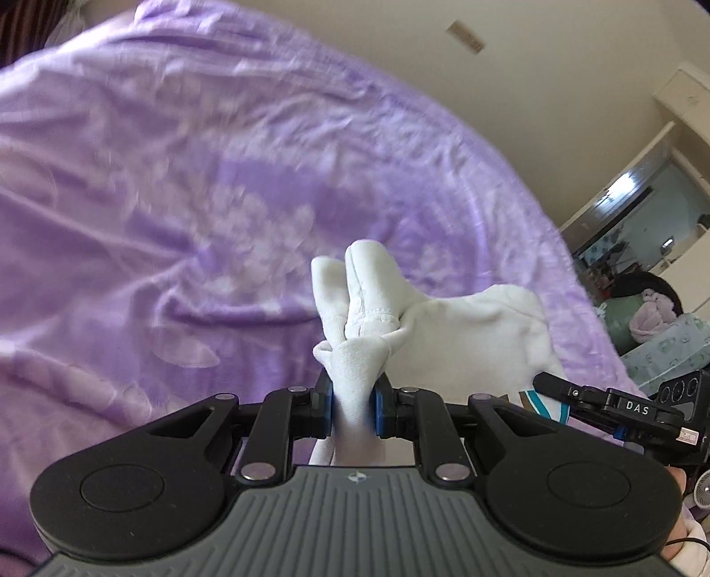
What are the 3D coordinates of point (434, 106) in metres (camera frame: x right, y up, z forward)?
(0.277, 0.681, 1.014)

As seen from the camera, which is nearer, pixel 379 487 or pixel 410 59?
pixel 379 487

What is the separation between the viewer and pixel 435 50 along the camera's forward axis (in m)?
1.428

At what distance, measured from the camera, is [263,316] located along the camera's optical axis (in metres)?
0.231

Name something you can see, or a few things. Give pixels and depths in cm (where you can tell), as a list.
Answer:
- small white garment (448,328)
- purple bedsheet (178,199): 24.7 cm

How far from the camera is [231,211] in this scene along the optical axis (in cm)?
28.4

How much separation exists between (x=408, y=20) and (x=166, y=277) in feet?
6.083

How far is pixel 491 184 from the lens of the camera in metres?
0.825

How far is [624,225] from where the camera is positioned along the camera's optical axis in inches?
141.00

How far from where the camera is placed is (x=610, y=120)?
169.0 cm

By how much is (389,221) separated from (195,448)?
41.0cm

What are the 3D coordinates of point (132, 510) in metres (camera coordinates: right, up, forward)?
(-0.041, -0.039, 0.041)

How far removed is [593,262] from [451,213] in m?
4.988

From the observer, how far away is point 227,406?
3.44 inches

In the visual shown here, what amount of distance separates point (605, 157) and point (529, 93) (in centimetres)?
99.0

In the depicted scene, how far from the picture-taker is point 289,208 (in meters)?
0.328

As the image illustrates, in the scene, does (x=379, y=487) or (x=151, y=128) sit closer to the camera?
(x=379, y=487)

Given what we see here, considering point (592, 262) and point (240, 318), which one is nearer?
point (240, 318)
